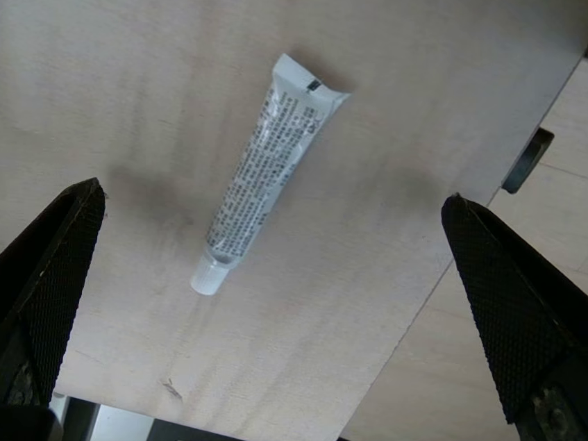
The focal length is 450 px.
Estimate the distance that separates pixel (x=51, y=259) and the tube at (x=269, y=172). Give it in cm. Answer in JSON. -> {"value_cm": 6}
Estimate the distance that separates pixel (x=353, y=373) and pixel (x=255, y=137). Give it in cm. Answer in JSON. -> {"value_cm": 9}
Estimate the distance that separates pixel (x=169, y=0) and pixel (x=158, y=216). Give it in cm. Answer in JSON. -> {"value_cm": 6}
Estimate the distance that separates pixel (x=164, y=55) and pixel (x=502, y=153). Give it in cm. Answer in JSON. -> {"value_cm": 9}
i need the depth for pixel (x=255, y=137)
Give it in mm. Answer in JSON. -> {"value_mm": 117}
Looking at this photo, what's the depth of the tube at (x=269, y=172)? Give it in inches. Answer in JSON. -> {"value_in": 5}
